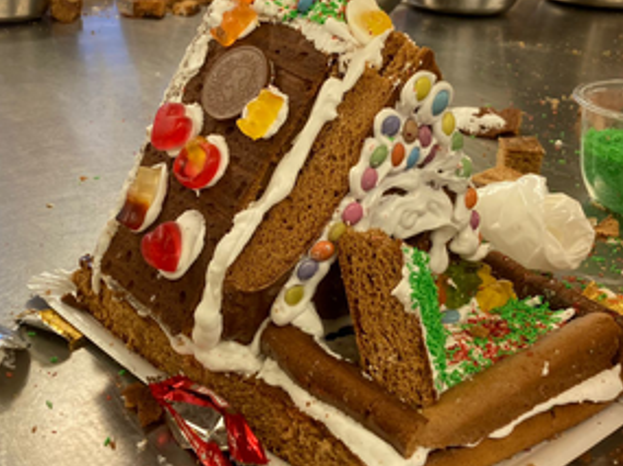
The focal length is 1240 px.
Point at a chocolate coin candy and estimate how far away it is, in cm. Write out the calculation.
Position in the image: (234, 82)
Edges: (208, 114), (259, 51)
Size in pixels = √((259 − 208)² + (114 − 51)²) = 81 px
Actual size ≈ 3.9 cm
Depth = focal length × actual size / size in pixels = 1240 × 3.9 / 81 = 59.7 cm
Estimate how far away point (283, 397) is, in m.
0.568
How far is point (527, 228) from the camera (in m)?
0.696
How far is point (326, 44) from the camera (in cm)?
57.7
